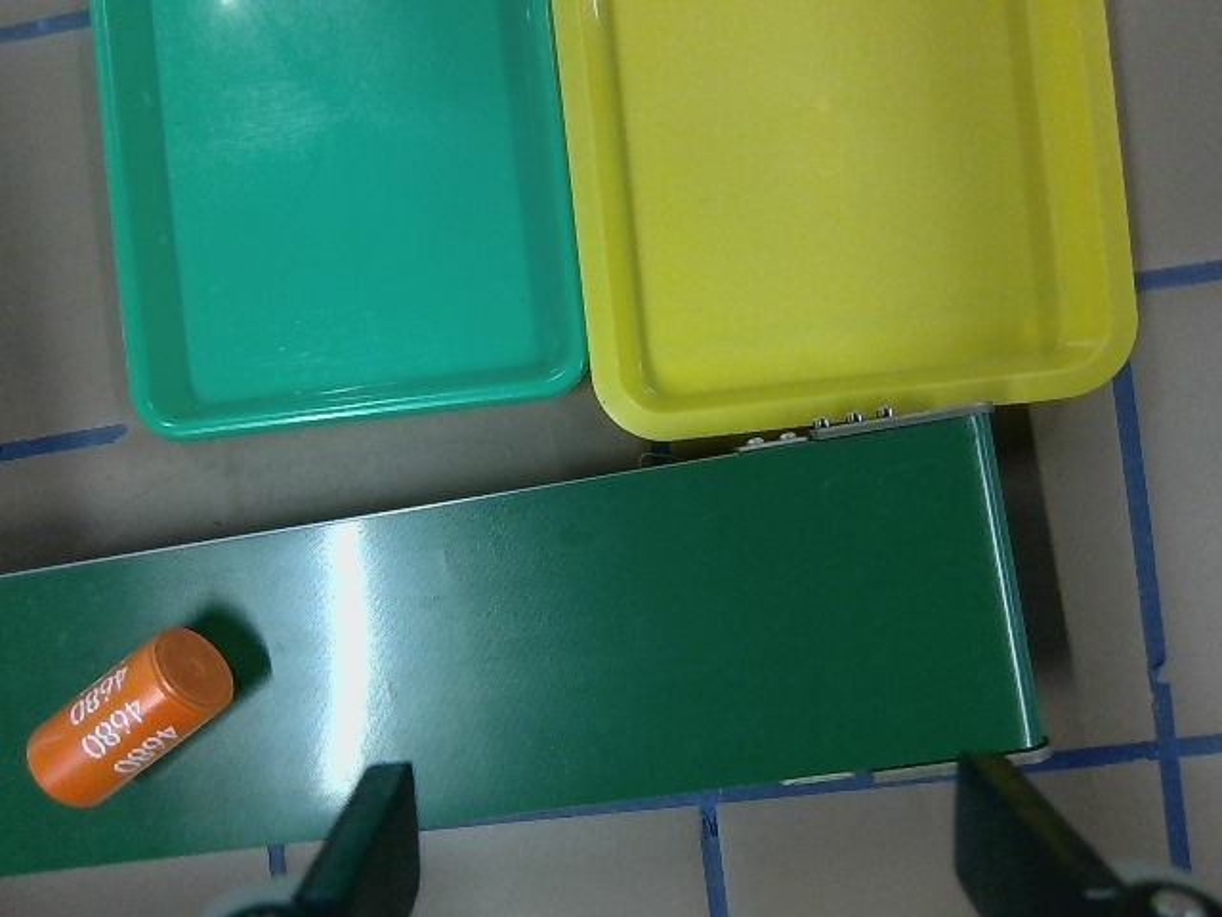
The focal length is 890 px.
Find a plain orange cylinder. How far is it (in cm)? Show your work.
Location: (172, 686)
Endpoints: (43, 786), (217, 650)
Span in pixels = √((217 - 43)² + (786 - 650)²) = 221 px
Real span ≈ 10.0 cm
Depth = focal length × real span / span in pixels = 890 × 10.0 / 221 = 40.3 cm
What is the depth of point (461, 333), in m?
0.484
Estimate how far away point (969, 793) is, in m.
0.140
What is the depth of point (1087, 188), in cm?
43.2
